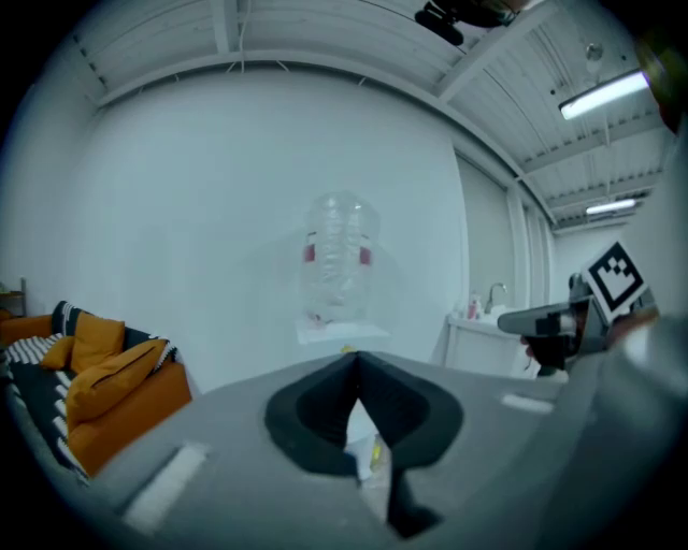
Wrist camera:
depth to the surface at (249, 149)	53.6cm
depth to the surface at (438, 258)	89.6cm
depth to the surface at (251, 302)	54.4cm
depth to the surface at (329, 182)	65.9cm
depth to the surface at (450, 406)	4.2cm
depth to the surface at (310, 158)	62.7cm
